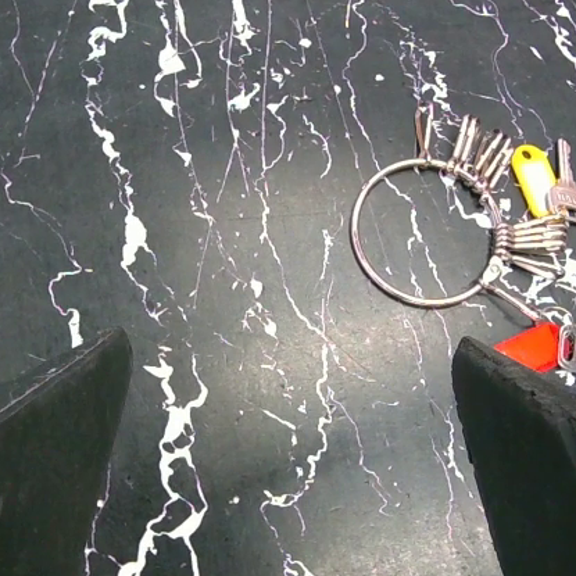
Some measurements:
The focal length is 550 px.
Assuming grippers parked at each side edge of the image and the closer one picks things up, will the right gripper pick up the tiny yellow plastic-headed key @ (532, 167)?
Yes

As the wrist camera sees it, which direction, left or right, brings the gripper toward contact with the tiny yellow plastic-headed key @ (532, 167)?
Right

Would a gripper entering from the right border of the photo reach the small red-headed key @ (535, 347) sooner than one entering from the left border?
Yes

